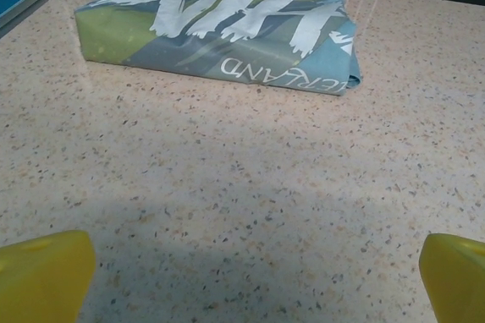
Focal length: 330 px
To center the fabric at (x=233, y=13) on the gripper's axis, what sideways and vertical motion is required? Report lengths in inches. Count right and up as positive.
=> (-0.8, 1.4)
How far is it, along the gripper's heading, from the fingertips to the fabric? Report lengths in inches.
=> 8.1
